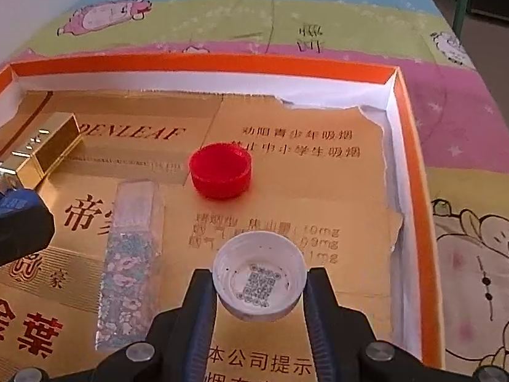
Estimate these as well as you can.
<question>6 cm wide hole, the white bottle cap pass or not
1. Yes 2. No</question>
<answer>1. Yes</answer>
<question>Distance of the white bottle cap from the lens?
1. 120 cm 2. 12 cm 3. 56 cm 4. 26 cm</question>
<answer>2. 12 cm</answer>
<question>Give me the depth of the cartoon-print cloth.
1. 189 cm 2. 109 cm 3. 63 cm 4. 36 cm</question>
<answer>4. 36 cm</answer>
